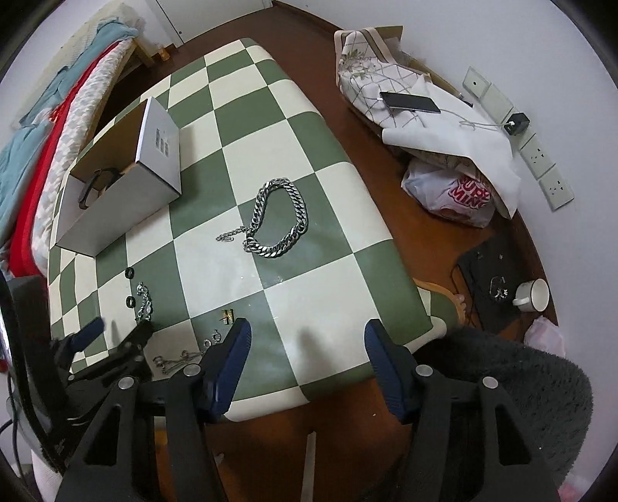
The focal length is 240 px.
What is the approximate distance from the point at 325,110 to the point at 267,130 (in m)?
0.696

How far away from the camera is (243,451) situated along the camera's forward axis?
54.4 cm

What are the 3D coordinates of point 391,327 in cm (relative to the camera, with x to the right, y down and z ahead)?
(6.3, 4.8, 16.6)

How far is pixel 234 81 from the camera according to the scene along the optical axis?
0.253m

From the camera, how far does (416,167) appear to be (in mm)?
559

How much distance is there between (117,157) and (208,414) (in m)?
0.346

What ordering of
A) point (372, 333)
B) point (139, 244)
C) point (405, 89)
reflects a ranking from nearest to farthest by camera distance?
point (372, 333), point (139, 244), point (405, 89)

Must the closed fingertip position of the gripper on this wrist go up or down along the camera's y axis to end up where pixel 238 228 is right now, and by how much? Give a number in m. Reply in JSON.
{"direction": "up", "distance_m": 0.066}

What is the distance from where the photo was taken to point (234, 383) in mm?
82

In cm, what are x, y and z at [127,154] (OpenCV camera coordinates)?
(-24.9, -14.9, 23.4)

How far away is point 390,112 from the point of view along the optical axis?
499 millimetres

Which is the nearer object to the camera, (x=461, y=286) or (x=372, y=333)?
(x=372, y=333)

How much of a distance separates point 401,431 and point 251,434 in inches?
16.91

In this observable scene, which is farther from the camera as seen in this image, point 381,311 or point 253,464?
point 253,464

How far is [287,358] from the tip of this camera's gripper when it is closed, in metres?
0.059

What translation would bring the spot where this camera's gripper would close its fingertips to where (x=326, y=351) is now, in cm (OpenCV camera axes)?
(1.3, 2.9, 4.0)

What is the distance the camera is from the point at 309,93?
31.13 inches

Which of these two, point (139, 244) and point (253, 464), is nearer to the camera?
point (139, 244)

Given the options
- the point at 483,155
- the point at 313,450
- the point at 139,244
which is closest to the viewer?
the point at 139,244

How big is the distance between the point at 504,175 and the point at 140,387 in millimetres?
619

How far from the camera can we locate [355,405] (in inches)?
21.28

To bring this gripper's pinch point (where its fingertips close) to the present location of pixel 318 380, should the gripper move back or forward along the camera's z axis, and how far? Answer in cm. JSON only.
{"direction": "forward", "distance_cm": 3.6}

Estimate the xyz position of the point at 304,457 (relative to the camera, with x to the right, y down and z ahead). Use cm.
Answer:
(-1.0, 55.9, 51.9)

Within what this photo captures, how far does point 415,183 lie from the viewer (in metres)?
0.566

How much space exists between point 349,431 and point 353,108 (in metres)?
0.948

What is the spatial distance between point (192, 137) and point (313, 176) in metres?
0.168

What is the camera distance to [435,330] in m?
0.167
